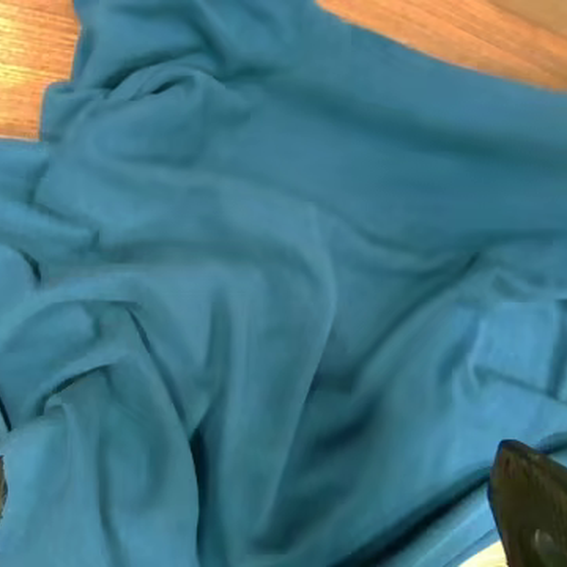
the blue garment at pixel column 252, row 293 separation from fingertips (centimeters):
21.4
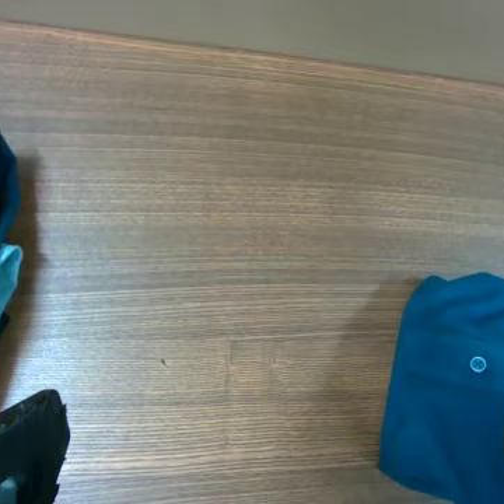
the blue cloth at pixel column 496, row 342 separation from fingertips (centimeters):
32.9
